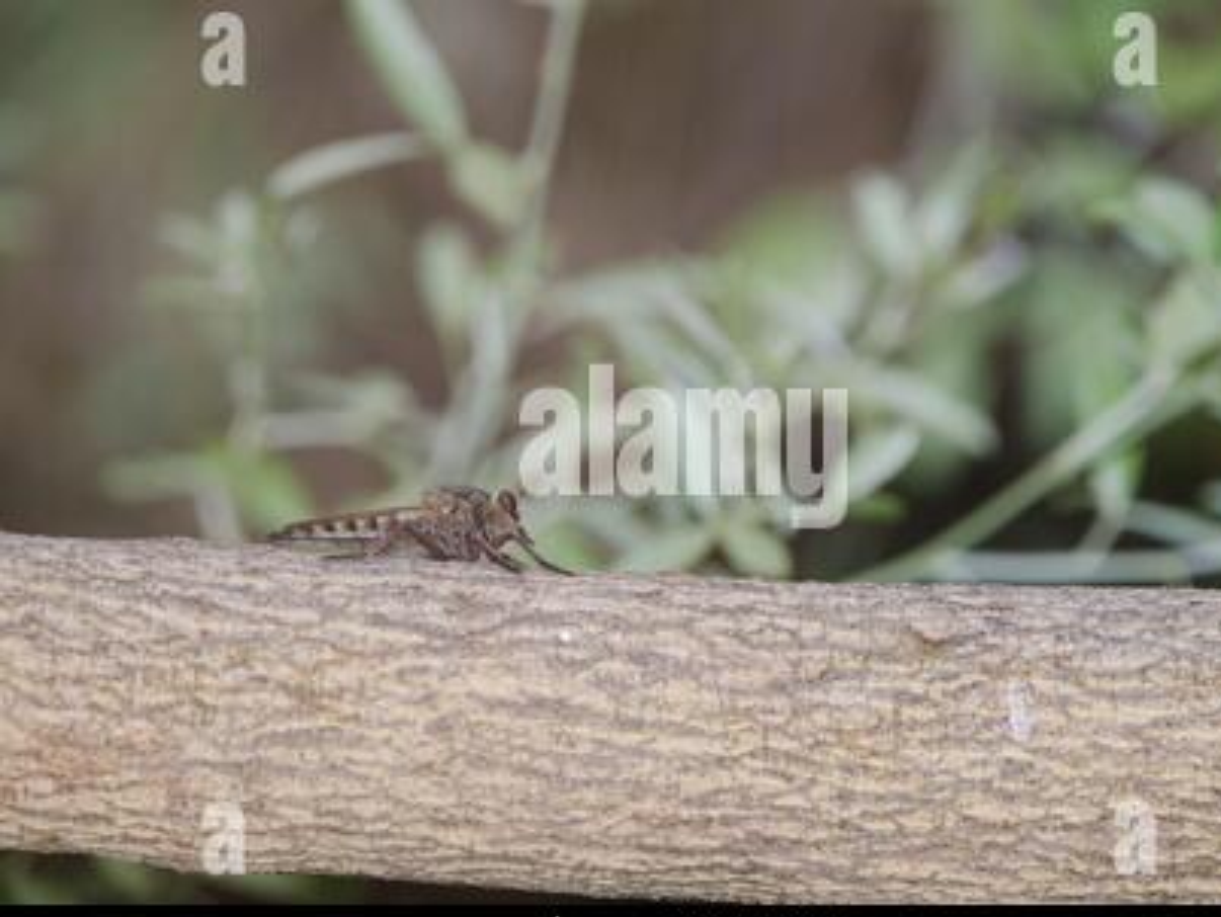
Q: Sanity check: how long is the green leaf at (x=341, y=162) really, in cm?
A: 1.8 centimetres
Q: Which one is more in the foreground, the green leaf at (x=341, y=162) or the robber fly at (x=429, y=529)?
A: the robber fly
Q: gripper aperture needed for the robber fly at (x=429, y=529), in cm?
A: 0.6 centimetres
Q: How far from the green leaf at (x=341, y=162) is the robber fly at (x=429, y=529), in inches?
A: 2.8 inches
